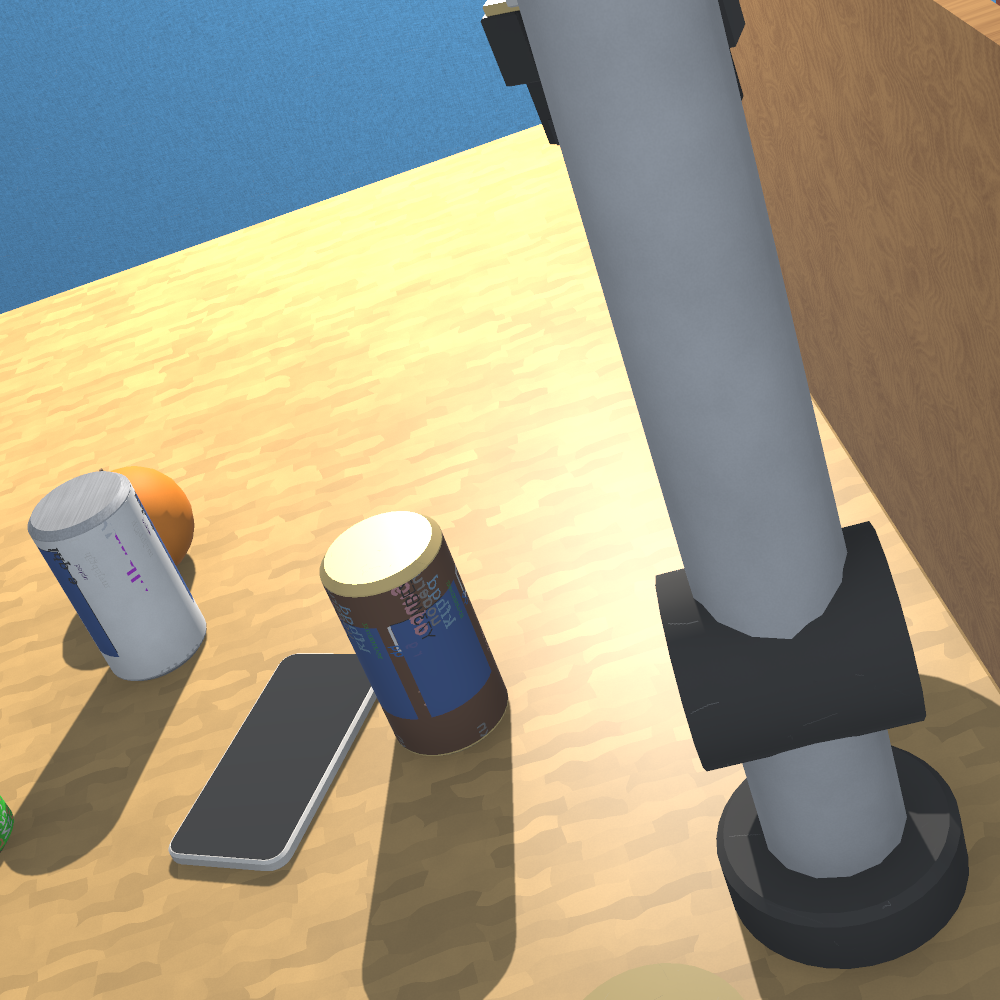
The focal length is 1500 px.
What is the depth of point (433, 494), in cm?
101.5
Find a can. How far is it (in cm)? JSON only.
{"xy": [415, 632], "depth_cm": 75.1}
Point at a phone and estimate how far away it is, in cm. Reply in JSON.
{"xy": [277, 766], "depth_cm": 82.5}
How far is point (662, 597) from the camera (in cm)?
57.3
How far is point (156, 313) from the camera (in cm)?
141.6
